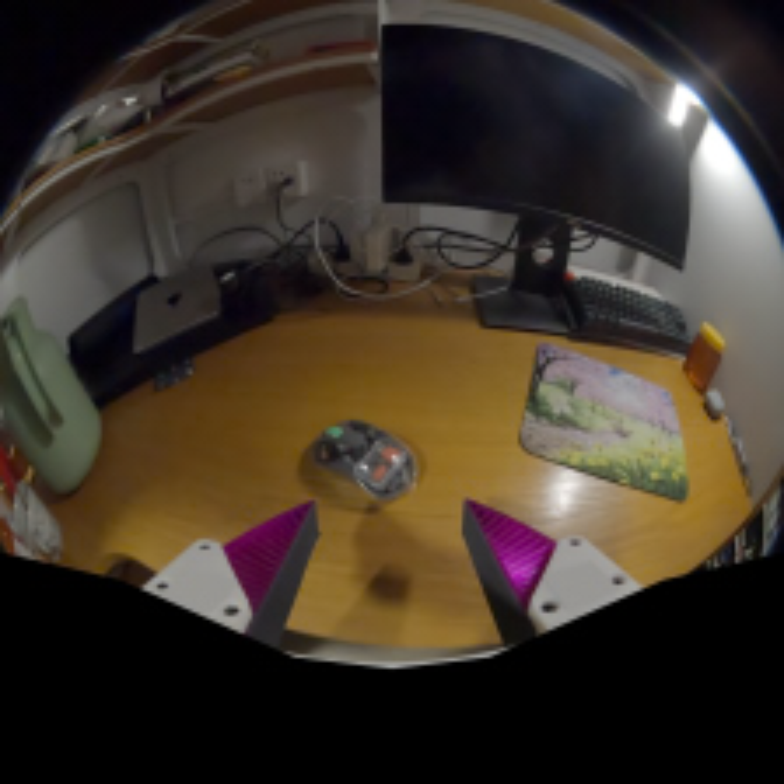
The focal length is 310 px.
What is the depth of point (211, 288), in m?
0.468
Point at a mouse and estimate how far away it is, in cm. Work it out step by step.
Location: (369, 456)
Endpoints: (326, 430), (412, 484)
Apparent size = √((412 − 326)² + (484 − 430)²) = 102 px
Actual size ≈ 9.2 cm
Distance = focal length × actual size / apparent size = 310 × 9.2 / 102 = 28.0 cm
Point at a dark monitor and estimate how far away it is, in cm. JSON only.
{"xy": [600, 176], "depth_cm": 27.2}
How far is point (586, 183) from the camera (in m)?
0.288
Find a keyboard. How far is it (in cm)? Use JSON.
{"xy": [603, 313], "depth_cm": 41.0}
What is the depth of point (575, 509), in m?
0.238
